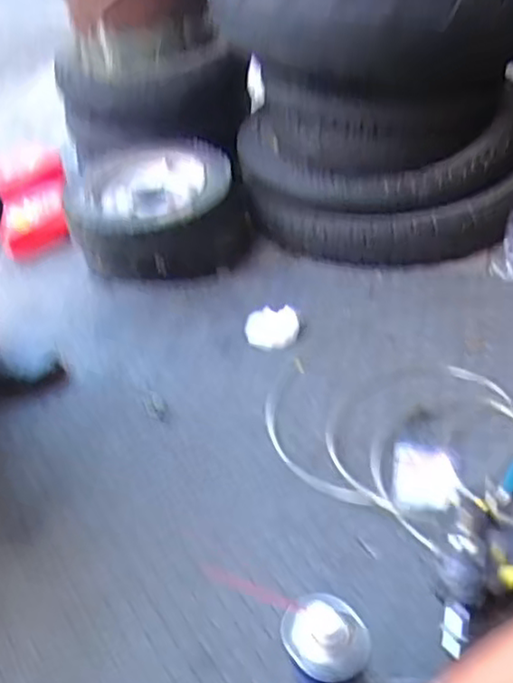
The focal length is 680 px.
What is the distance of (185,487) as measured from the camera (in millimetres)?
895

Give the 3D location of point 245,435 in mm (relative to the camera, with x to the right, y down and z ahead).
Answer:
(-15, 136, 968)

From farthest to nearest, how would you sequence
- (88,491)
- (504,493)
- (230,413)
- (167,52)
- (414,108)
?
1. (167,52)
2. (414,108)
3. (230,413)
4. (88,491)
5. (504,493)

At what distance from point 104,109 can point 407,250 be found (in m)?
0.700

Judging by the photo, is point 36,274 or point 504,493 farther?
point 36,274

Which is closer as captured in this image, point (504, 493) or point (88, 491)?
point (504, 493)

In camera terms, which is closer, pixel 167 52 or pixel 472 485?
pixel 472 485

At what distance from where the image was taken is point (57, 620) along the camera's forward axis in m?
0.757

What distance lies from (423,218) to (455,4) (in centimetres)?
32.6

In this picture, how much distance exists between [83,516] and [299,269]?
61.5cm

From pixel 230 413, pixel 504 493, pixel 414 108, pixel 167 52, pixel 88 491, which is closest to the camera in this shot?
pixel 504 493

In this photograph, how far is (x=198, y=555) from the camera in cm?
80.4

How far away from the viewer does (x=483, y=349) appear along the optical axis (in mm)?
1029

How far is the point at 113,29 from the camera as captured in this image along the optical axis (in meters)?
1.387

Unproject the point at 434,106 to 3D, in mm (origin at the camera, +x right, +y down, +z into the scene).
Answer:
(327, -426, 1277)

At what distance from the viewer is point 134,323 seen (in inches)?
45.34

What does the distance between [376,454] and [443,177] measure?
576mm

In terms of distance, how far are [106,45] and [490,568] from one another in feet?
3.956

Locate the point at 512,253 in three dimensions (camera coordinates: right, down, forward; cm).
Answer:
(44.2, -14.9, 117.5)

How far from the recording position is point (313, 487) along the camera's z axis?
85.9cm

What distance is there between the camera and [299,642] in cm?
54.0

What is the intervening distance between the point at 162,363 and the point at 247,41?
0.611 m

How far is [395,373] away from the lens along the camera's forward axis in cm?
102.0
